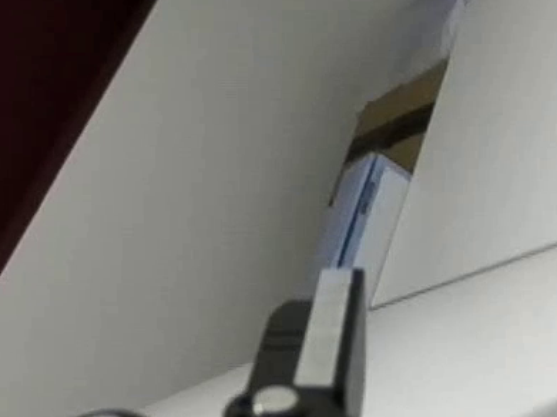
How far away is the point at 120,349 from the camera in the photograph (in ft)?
4.541

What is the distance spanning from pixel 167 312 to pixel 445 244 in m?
0.554

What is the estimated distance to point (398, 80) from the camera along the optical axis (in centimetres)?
149.5

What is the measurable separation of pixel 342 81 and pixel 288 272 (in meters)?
0.382

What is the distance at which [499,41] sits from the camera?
116.9 cm

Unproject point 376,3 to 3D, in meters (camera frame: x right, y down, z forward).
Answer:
(0.162, -0.333, 1.565)

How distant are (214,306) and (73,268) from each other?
215mm

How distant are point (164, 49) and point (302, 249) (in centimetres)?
38.5

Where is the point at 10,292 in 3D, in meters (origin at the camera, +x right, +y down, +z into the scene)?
(-0.342, 0.108, 1.330)

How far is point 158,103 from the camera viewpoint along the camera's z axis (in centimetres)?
152.6

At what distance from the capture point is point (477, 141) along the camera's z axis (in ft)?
3.498

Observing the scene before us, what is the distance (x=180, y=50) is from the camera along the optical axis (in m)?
1.575

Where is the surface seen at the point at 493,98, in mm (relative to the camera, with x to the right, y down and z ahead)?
(247, -126, 1091)

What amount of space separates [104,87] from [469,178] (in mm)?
662

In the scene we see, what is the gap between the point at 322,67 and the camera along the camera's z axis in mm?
1711

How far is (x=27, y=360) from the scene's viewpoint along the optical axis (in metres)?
1.315

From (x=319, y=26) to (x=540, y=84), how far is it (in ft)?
2.289

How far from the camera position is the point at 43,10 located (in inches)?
64.18
